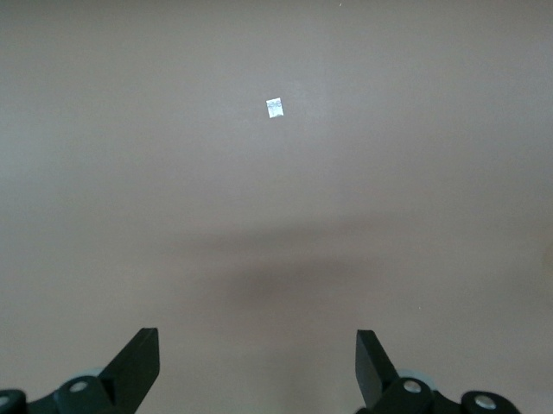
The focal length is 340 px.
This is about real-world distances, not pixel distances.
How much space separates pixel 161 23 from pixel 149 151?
0.693 ft

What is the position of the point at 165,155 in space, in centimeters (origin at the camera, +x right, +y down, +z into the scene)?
(-19.8, -9.6, 58.3)

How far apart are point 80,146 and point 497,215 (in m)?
0.744

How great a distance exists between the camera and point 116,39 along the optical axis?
0.554m

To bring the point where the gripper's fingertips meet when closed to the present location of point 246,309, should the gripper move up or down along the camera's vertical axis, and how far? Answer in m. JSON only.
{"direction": "down", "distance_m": 0.122}

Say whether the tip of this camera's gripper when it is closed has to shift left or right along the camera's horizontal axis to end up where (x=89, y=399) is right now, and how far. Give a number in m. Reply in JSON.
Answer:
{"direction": "left", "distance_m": 0.046}

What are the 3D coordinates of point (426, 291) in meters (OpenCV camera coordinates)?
(0.270, 0.148, 0.612)

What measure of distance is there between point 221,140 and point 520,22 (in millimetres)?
523

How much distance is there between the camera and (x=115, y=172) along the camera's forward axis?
590 millimetres

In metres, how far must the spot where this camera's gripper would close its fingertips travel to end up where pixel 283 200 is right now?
0.434

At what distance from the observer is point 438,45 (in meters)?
0.545

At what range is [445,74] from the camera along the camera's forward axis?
0.552 meters

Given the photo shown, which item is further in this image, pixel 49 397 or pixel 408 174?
pixel 408 174

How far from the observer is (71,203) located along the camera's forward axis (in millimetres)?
600

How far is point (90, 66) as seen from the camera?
0.562 metres

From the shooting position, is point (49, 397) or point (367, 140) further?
point (367, 140)

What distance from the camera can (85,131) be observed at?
1.901 feet

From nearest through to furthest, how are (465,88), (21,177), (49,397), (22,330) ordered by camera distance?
(49,397)
(465,88)
(21,177)
(22,330)

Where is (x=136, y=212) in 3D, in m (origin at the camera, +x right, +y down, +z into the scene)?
(-0.257, 0.003, 0.600)

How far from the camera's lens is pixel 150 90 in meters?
0.566

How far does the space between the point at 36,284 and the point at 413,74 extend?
0.776 meters

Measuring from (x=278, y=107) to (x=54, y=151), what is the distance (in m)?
0.403

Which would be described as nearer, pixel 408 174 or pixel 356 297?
pixel 408 174

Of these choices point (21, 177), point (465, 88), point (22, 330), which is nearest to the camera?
point (465, 88)

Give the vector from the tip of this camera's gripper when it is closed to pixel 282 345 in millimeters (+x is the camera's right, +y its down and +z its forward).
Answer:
(16, 194, 470)

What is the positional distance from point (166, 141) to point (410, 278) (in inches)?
19.70

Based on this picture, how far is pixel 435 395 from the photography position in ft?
0.331
